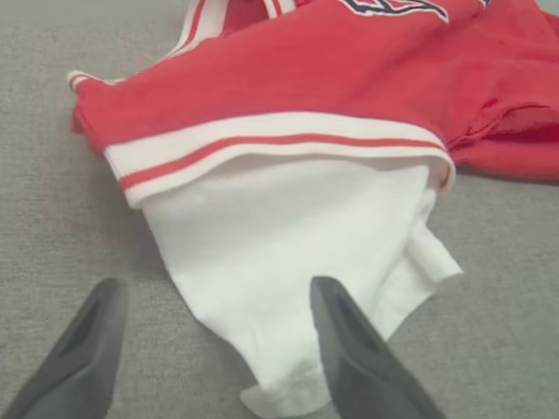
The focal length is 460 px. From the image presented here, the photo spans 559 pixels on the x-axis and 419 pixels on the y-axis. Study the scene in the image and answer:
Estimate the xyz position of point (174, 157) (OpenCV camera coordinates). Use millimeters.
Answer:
(-30, -15, 131)

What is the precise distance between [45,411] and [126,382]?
0.232ft

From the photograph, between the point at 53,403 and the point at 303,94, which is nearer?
the point at 53,403

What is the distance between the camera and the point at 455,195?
23.1 centimetres

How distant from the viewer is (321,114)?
0.172m

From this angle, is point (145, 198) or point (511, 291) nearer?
point (145, 198)

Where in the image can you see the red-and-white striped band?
[273, 140]

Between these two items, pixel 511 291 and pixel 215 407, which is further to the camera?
pixel 511 291

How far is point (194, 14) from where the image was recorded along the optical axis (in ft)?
0.841

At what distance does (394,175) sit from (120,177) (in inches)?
4.09

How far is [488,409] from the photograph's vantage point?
0.162 metres

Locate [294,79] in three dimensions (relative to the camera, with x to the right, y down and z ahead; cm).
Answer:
(0.5, -4.8, 17.7)

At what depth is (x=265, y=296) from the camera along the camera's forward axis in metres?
0.151

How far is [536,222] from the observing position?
23.6 centimetres

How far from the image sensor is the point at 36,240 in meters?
0.150

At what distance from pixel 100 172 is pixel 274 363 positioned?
0.100 metres

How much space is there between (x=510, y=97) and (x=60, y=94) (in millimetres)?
220

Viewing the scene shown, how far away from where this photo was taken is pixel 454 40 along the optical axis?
0.270m
